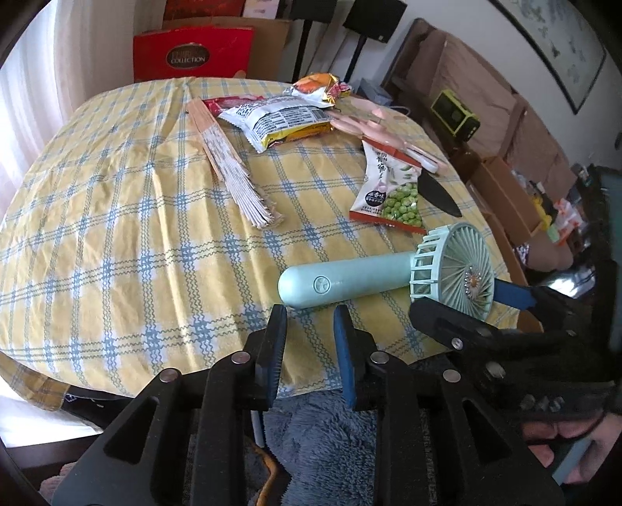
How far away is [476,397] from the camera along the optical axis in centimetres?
5.1

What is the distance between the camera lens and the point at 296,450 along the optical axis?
14.9 centimetres

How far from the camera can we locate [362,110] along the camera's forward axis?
230mm

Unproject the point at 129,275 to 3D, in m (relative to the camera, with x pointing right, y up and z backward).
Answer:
(-0.106, -0.015, -0.112)

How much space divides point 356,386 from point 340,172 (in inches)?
7.44

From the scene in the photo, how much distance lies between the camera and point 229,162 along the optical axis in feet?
0.551

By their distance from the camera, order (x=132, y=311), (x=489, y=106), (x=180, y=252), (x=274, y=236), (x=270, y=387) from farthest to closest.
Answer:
(x=489, y=106), (x=274, y=236), (x=180, y=252), (x=132, y=311), (x=270, y=387)

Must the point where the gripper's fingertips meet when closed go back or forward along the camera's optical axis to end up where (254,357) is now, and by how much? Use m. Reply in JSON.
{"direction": "back", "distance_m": 0.052}

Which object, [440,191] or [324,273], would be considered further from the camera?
[440,191]

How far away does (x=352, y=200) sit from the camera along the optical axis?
7.76 inches

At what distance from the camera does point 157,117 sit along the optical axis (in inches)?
7.82

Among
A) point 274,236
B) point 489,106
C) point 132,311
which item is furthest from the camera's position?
point 489,106

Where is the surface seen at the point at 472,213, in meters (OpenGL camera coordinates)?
(0.212, 0.049, -0.257)

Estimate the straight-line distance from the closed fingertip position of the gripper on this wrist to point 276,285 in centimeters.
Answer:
2.4

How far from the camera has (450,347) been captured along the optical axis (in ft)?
0.303

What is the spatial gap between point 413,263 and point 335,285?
54 millimetres

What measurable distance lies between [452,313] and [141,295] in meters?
0.164

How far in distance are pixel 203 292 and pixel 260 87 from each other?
310mm

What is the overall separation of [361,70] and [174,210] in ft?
3.776

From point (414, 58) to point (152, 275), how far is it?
1.183 m

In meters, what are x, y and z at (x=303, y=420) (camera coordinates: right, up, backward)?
(-0.004, -0.136, -0.158)

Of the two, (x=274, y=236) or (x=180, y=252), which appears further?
(x=274, y=236)

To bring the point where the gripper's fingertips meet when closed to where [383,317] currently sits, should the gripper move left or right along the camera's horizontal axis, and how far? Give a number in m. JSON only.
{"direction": "right", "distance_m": 0.047}

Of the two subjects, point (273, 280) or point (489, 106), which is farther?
point (489, 106)

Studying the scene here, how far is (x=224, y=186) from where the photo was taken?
16.5 centimetres

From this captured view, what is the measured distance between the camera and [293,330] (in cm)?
12.4

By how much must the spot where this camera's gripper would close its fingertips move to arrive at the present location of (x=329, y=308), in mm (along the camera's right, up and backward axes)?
(12, 2, -7)
